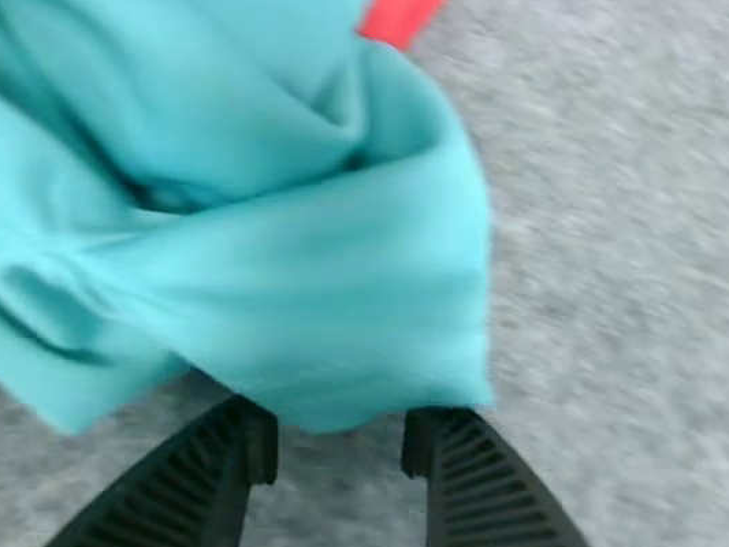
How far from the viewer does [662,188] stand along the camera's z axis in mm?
179

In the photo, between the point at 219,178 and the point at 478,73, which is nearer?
the point at 219,178

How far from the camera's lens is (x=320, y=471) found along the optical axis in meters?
0.13

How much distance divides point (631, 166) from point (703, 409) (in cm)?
7.0

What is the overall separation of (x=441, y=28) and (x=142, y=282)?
5.39 inches

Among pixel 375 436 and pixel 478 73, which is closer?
pixel 375 436

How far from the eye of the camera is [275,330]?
10.9cm

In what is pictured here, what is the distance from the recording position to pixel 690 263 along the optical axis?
0.17 meters

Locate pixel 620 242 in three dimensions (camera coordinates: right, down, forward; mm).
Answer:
(68, -8, 170)

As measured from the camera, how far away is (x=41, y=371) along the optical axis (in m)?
0.10

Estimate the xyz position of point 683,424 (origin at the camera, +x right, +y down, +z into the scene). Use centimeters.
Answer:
(7.4, 3.5, 14.9)

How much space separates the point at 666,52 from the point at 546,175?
0.221 feet

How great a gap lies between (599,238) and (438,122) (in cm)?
7.0

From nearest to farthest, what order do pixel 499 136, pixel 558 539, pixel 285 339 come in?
1. pixel 558 539
2. pixel 285 339
3. pixel 499 136

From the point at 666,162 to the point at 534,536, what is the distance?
13.4 cm

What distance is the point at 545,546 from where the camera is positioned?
85mm

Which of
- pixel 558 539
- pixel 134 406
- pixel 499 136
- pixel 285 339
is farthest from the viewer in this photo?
pixel 499 136

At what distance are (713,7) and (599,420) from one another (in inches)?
6.05

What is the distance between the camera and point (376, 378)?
116 mm

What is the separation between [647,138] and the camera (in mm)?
186

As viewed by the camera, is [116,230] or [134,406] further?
[134,406]

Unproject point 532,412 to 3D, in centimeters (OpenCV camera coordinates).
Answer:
(3.9, 3.2, 14.6)

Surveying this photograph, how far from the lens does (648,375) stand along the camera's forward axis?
6.05 inches
